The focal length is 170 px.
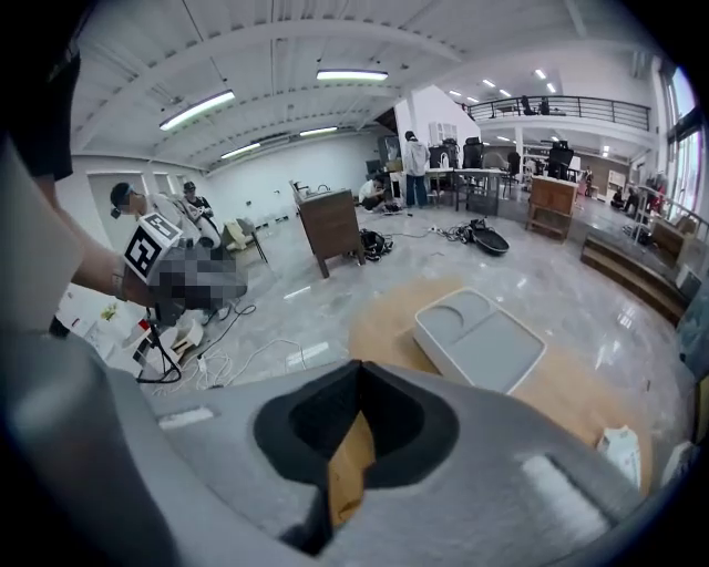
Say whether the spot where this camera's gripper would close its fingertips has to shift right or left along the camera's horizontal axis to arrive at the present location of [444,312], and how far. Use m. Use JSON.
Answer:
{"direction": "right", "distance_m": 0.226}

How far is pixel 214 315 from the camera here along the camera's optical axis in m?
1.54

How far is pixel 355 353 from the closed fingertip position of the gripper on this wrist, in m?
0.38

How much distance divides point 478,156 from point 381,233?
288.9 centimetres

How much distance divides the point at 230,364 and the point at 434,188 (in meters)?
4.71

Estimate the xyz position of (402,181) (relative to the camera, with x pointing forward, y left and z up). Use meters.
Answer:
(3.662, -1.066, 2.348)

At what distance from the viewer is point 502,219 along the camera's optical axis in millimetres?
2305

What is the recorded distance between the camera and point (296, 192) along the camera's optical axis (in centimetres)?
145.9

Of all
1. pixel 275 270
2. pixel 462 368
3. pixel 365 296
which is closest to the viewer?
pixel 462 368

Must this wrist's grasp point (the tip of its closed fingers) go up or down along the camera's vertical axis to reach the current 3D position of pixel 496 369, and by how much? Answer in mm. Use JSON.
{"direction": "down", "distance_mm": 125}

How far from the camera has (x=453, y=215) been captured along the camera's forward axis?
2.75 m

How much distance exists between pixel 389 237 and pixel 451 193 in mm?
2267

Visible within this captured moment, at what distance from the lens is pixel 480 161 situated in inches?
103.38

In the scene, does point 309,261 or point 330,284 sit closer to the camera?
point 330,284

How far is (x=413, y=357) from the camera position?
1.330ft

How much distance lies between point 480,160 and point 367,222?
9.244 ft

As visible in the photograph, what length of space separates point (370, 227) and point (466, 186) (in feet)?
7.57

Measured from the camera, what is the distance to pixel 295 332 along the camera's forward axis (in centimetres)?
117.3

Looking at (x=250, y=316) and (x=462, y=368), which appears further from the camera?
(x=250, y=316)

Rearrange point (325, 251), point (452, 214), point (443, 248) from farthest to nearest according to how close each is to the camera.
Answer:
point (452, 214), point (443, 248), point (325, 251)

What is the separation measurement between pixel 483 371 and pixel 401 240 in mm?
2055

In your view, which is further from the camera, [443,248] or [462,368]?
[443,248]

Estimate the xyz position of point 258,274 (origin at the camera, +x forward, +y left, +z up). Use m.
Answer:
(2.221, 1.447, 0.057)

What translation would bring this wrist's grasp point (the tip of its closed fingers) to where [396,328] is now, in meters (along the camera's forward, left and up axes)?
(0.388, -0.122, -0.101)

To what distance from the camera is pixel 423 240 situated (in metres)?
2.05

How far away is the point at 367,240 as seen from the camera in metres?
2.12

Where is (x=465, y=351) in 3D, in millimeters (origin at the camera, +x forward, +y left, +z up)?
(300, -225, -154)
